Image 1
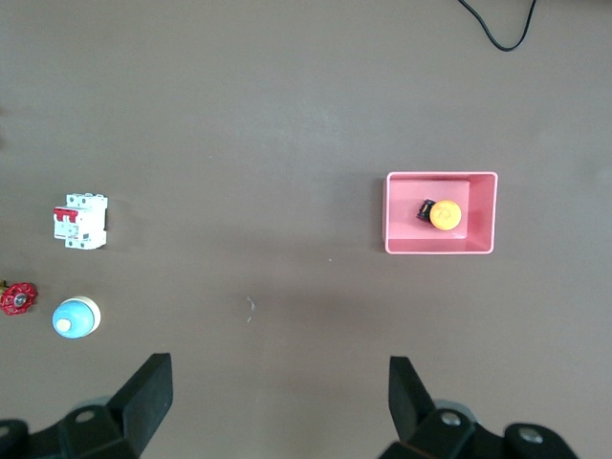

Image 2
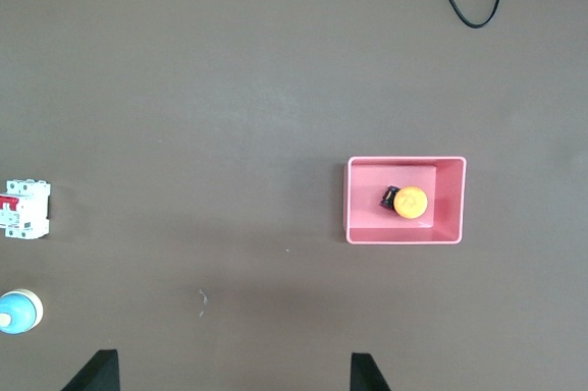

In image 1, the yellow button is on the right.
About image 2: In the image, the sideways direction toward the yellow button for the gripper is right.
